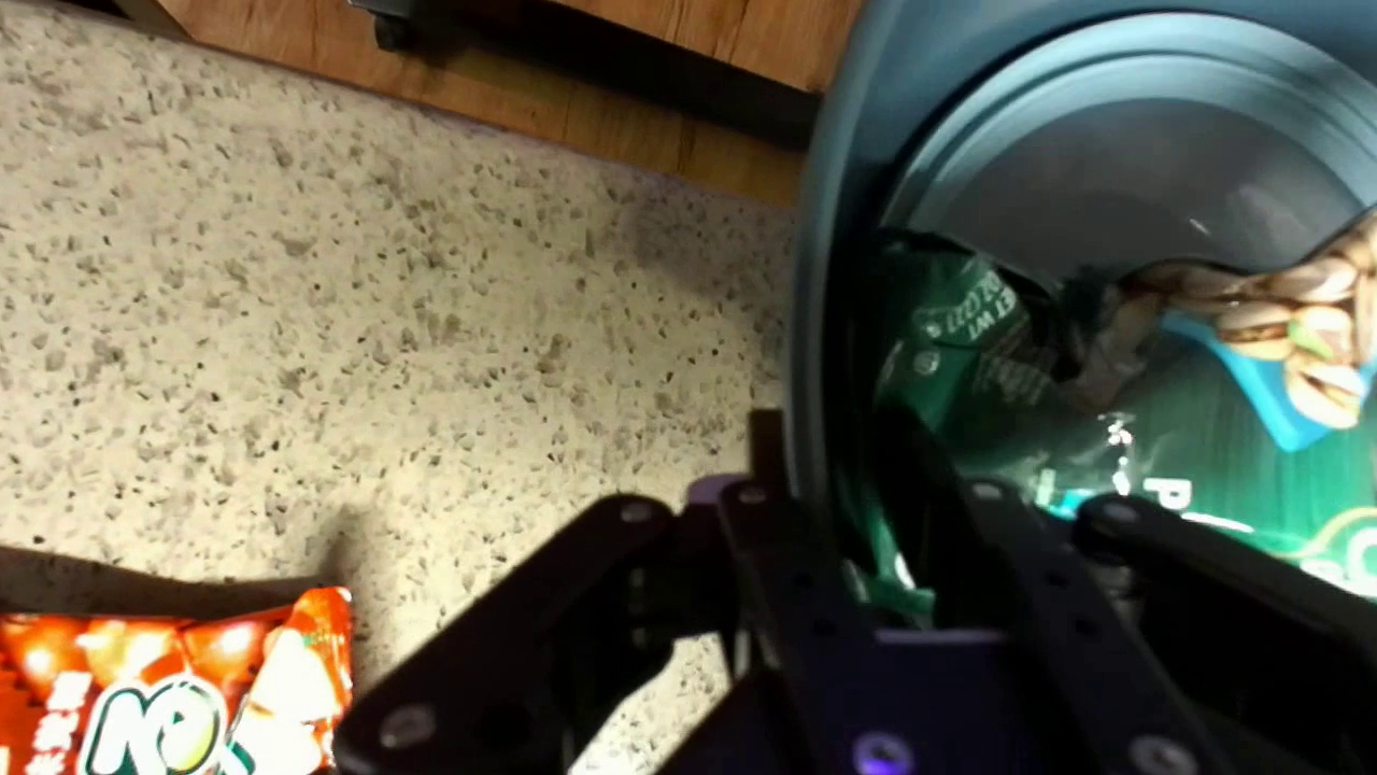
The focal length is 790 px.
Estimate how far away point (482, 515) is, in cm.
23.6
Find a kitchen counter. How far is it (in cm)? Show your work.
Pixel: (431, 324)
Opposite edges: (285, 575), (416, 108)
Span in pixels = sqrt((416 - 285)^2 + (575 - 108)^2) = 485 px
Actual span ≈ 14.2 cm
Distance = focal length * actual span / span in pixels = 790 * 14.2 / 485 = 23.1 cm
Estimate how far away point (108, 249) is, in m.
0.22
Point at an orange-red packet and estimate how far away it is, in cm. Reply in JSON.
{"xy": [184, 690], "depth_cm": 20.4}
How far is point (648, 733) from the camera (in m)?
0.24
